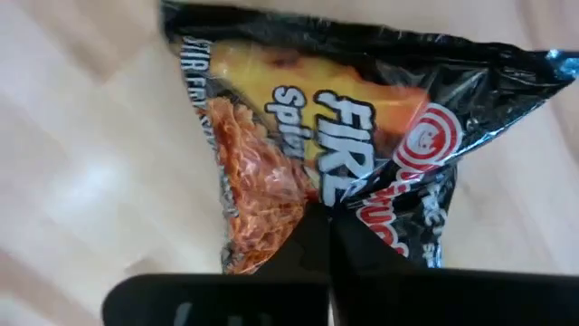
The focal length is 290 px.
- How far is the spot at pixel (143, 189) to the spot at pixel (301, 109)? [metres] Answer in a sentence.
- As the crow flies, the spot at pixel (143, 189) to the spot at pixel (301, 109) is 0.113 metres.
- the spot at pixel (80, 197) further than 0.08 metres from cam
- Yes
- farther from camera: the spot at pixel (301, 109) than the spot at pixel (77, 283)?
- No
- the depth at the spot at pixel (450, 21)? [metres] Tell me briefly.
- The depth of the spot at pixel (450, 21) is 0.112 metres.
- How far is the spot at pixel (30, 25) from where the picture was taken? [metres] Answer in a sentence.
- Measured from the camera, the spot at pixel (30, 25) is 0.124 metres away.
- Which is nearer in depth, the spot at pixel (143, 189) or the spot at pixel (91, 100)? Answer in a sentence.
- Between the spot at pixel (143, 189) and the spot at pixel (91, 100), the one closer to the camera is the spot at pixel (91, 100).
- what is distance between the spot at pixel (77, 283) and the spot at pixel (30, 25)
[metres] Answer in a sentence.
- The spot at pixel (30, 25) lies at a distance from the spot at pixel (77, 283) of about 0.164 metres.
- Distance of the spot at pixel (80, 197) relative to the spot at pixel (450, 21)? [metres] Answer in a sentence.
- The Euclidean distance from the spot at pixel (450, 21) to the spot at pixel (80, 197) measures 0.203 metres.
